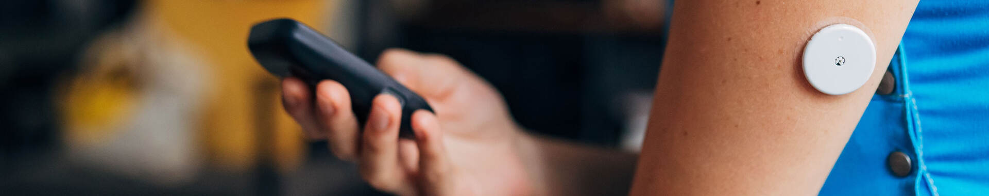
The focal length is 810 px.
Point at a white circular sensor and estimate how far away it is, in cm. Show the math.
Location: (839, 60)
Edges: (807, 79), (870, 38)
Apparent size = √((870 - 807)² + (79 - 38)²) = 75 px
True size ≈ 3.1 cm
Depth = focal length × true size / apparent size = 810 × 3.1 / 75 = 33.5 cm
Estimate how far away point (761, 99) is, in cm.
33.5
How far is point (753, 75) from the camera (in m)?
0.333
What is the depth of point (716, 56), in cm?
33.7
